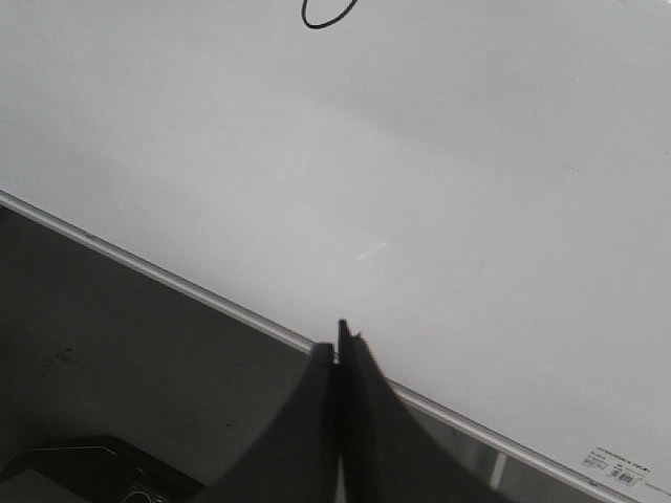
Q: how far is it the point at (x=331, y=111) to the point at (x=81, y=272)
Give it in millimeters. Leave out the unit.
A: 1038
Q: what depth is the point at (x=561, y=166) at
Give it in millimeters. Leave out the unit.
A: 341
Q: Between the point at (x=81, y=272) and the point at (x=331, y=111), which is further from where the shot was taken?
A: point at (x=81, y=272)
Q: Is the distance from the camera to the point at (x=175, y=330) smaller than the distance from the camera to the point at (x=244, y=70)? Yes or no?
A: no
